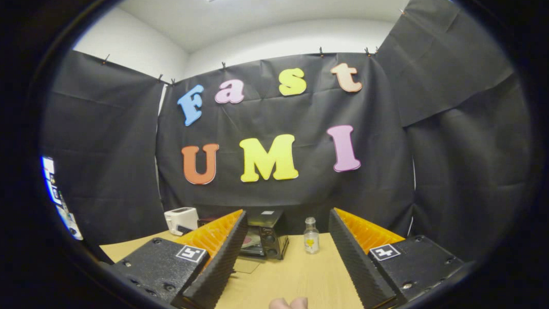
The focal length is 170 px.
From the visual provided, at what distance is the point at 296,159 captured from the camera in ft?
3.09

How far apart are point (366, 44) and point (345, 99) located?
971 mm

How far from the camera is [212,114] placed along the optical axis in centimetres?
107.6

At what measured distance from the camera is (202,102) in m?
1.10

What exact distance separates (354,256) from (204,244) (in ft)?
0.33

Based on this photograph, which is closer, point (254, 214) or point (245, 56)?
point (254, 214)

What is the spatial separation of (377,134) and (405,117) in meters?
0.24

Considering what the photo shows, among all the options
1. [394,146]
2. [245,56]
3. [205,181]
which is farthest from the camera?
[245,56]

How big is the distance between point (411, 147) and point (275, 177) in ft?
2.83

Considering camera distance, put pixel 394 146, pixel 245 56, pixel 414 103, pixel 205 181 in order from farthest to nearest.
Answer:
1. pixel 245 56
2. pixel 205 181
3. pixel 394 146
4. pixel 414 103

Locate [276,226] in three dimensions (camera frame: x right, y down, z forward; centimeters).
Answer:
(0.4, 31.2, 57.9)

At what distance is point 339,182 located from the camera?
2.858 ft

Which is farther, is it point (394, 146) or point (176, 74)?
point (176, 74)

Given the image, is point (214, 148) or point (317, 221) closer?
point (317, 221)

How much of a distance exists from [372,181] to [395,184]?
160 mm

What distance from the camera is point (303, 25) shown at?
136.1 cm

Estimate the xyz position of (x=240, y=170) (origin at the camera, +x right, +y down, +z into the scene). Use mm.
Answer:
(-207, 113, 996)

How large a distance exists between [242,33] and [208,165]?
1965 millimetres

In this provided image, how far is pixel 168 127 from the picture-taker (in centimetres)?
109.8

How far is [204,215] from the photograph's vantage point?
0.95 meters

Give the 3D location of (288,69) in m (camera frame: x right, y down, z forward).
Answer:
(0.095, -0.693, 1.042)

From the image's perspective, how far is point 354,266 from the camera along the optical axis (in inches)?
2.97

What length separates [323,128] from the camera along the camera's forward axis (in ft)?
3.07
